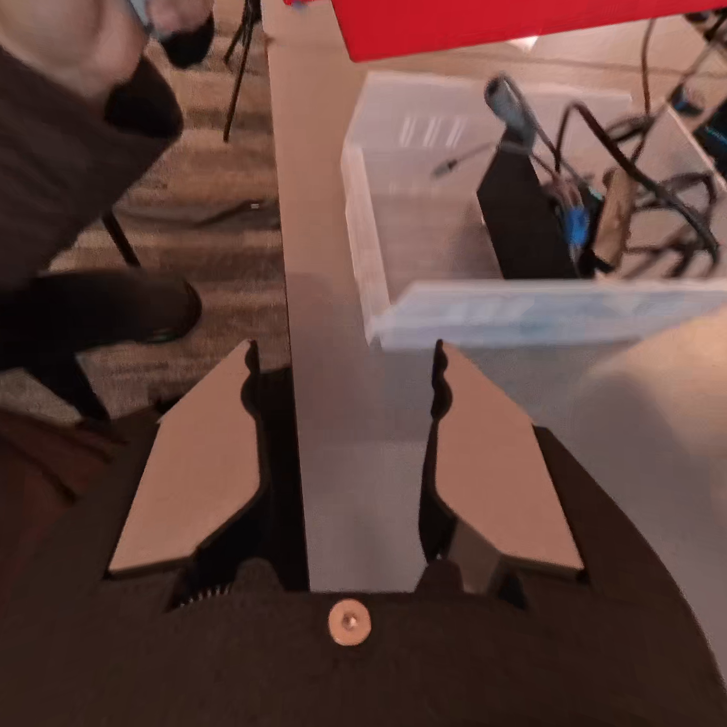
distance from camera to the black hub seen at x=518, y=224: 33 cm
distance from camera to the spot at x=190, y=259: 121 cm
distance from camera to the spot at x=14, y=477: 23 cm
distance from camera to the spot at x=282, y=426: 40 cm
